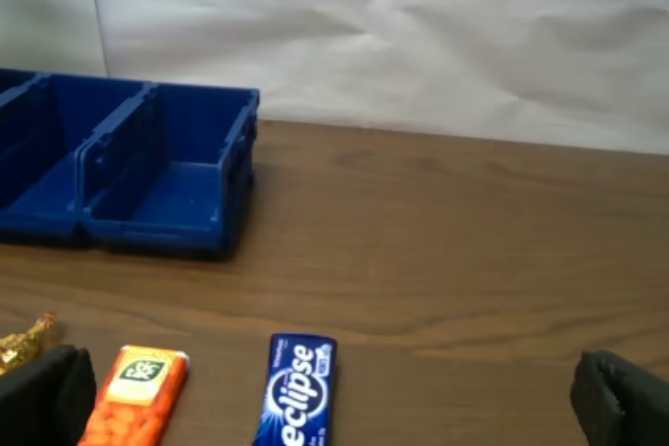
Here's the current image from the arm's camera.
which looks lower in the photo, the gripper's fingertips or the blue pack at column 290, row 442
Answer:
the blue pack at column 290, row 442
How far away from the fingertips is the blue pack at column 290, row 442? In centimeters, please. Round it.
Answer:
17 centimeters
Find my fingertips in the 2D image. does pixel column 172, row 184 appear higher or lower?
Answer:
higher
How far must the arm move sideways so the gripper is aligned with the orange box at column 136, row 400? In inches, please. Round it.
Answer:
left 4 inches
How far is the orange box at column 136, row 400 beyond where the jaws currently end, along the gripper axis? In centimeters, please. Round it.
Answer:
10 centimeters
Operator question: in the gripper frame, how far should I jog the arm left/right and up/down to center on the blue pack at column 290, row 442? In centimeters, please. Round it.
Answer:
left 2 centimeters, down 14 centimeters
